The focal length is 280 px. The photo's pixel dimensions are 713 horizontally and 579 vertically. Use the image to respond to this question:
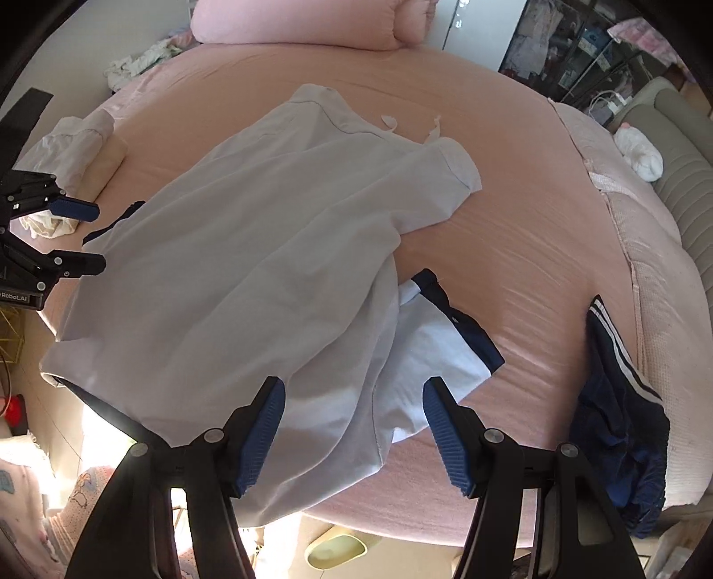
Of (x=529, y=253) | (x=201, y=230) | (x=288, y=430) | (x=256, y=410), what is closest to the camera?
(x=256, y=410)

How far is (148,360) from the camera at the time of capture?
0.441ft

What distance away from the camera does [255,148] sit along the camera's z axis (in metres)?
0.264

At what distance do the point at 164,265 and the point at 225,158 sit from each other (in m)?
0.156

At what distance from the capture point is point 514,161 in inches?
14.09

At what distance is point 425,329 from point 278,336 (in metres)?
0.098

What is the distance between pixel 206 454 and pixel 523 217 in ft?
1.263

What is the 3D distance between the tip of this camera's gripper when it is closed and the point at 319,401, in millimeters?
28

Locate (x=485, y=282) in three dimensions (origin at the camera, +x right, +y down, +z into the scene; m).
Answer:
(0.124, -0.027, 0.242)

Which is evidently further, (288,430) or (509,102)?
(509,102)

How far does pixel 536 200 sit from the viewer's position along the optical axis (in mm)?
320

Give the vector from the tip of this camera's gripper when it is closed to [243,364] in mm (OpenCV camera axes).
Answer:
(-63, -6, 12)

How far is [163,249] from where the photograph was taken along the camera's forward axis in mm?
172

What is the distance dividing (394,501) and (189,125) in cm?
55.2

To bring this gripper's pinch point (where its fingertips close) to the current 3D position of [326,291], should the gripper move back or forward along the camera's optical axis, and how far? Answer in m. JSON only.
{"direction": "forward", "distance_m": 0.036}

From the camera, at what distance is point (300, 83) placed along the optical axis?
0.390 metres

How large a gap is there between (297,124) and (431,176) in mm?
181

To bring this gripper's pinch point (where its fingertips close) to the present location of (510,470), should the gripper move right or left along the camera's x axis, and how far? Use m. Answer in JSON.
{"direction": "right", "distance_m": 0.041}

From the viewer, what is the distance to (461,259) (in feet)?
0.816

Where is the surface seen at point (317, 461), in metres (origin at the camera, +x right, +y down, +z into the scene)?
(-0.021, 0.084, 0.136)

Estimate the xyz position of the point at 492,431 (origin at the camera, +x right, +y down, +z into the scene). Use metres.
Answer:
(0.044, 0.039, 0.075)

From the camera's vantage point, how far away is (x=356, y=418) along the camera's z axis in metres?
0.161

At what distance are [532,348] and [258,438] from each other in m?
0.240

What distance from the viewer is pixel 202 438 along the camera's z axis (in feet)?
0.227

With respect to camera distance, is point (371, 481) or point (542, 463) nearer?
point (542, 463)

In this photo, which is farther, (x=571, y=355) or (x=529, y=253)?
(x=529, y=253)

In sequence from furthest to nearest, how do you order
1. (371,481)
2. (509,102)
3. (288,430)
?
(509,102)
(371,481)
(288,430)
